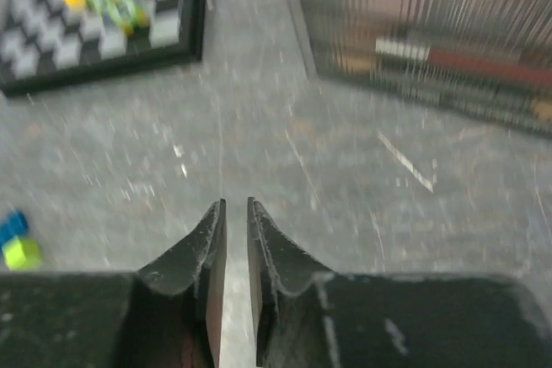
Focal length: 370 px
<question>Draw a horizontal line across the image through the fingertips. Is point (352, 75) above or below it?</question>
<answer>above</answer>
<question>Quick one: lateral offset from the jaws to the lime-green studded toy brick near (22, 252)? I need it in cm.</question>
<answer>left: 23.8</answer>
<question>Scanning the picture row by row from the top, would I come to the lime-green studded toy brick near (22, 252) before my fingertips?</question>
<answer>no</answer>
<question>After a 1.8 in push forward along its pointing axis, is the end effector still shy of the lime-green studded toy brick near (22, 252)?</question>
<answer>yes</answer>
